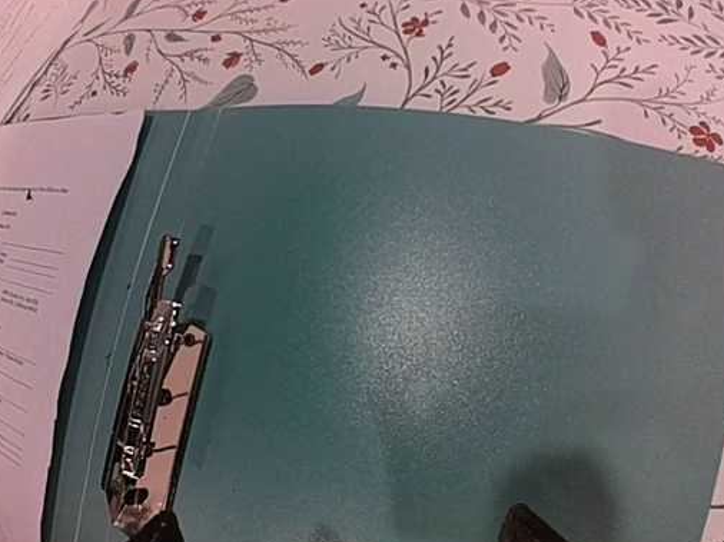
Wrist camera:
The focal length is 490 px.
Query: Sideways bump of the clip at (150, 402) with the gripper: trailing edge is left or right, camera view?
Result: Right
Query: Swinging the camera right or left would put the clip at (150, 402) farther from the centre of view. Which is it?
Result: Right
